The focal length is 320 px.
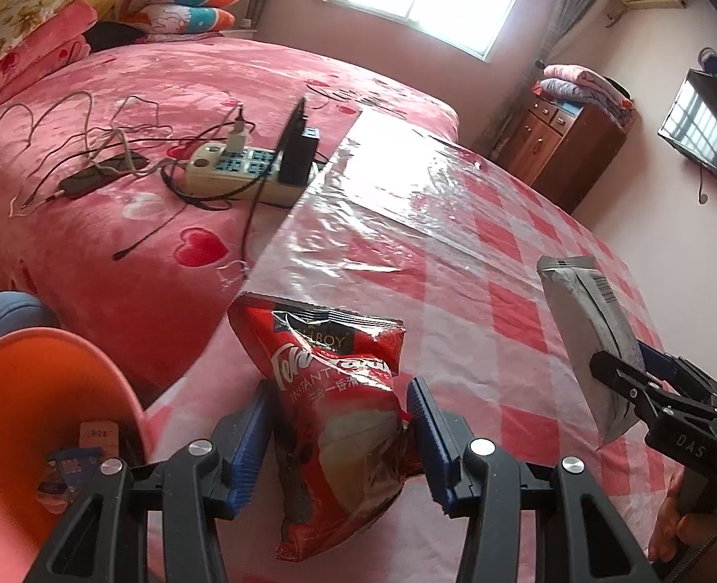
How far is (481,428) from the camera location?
6.00 inches

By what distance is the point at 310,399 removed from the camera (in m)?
0.092

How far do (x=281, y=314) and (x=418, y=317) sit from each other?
96mm

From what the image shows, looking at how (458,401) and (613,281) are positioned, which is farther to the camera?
(613,281)

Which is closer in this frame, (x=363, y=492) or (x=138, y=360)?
(x=363, y=492)

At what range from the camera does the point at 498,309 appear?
0.226 meters

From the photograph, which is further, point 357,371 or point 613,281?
point 613,281

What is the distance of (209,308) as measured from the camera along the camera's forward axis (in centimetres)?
24.1

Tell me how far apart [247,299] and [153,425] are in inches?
3.54

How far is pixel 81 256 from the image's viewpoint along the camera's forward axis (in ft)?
0.791

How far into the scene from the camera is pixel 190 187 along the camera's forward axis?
0.338 meters

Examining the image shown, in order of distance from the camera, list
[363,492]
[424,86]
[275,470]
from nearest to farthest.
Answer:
1. [363,492]
2. [275,470]
3. [424,86]

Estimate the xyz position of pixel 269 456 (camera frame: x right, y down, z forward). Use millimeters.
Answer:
(-35, 64, 109)

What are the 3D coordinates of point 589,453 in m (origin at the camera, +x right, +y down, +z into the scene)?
(0.172, 0.114, 0.164)

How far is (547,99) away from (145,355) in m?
2.335

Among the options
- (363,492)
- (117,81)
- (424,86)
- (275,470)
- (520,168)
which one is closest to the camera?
(363,492)

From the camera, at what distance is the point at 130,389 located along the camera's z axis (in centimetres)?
15.9

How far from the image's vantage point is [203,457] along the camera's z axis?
0.063 metres

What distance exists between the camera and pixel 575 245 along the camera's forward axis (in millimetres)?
417

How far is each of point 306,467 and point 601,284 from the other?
247mm

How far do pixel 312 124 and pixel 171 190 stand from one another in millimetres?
357

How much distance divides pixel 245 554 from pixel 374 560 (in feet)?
0.168

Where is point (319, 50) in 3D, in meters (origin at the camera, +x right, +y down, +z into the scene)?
(-0.296, -2.048, 2.106)
